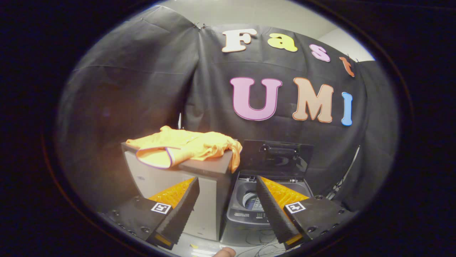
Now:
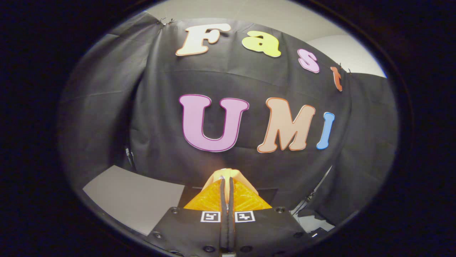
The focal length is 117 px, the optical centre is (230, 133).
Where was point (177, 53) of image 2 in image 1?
[223, 50]
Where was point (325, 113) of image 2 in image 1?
[342, 93]
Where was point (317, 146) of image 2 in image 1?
[342, 122]
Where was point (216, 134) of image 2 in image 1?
[259, 105]
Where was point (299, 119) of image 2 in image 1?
[321, 94]
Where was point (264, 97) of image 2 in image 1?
[291, 78]
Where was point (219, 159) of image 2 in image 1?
[263, 127]
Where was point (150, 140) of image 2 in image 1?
[203, 114]
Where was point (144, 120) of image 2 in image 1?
[199, 98]
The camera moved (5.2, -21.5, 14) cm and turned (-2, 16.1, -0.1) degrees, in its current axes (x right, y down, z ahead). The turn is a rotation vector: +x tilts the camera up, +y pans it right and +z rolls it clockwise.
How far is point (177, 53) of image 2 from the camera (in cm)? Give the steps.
In image 1: (223, 50)
Lens distortion: too large to triangulate
Depth by eye ~ 41.1 cm
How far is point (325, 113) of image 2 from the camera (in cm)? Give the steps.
In image 1: (342, 93)
Lens distortion: too large to triangulate
Depth by eye ~ 54.8 cm
